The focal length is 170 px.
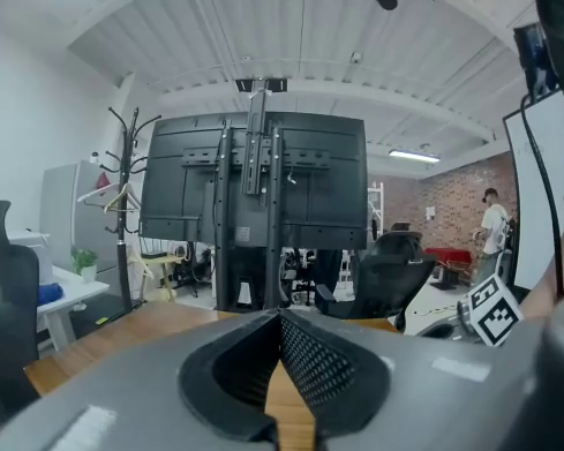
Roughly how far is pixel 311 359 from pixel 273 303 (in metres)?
0.631

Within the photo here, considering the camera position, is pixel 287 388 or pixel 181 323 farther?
pixel 181 323

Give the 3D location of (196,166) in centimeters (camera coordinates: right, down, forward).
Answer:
(-39.2, -27.1, 73.4)

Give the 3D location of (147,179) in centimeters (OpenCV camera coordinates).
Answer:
(-75.9, -26.2, 82.4)

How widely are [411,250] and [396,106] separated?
2564mm

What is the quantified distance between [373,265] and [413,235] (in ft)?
0.910

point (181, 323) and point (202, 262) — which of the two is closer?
point (181, 323)

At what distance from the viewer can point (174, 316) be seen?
562 mm

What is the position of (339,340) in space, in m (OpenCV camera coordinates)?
(0.026, 0.052, 0.067)

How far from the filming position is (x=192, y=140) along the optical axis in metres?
0.815

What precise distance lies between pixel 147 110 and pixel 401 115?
4.111 m

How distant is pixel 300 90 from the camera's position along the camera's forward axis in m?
2.004

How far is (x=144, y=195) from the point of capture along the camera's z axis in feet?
2.685

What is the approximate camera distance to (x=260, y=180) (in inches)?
28.02

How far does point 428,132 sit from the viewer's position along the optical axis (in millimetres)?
2641

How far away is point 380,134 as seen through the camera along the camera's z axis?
3.152 m

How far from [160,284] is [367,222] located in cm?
296.3

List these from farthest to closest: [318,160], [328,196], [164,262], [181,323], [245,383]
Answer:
1. [164,262]
2. [328,196]
3. [318,160]
4. [181,323]
5. [245,383]

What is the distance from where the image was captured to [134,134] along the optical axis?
78.4 centimetres

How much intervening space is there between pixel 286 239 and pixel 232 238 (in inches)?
9.50

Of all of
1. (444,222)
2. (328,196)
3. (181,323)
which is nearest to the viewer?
(181,323)

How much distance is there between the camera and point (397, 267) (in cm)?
73.3
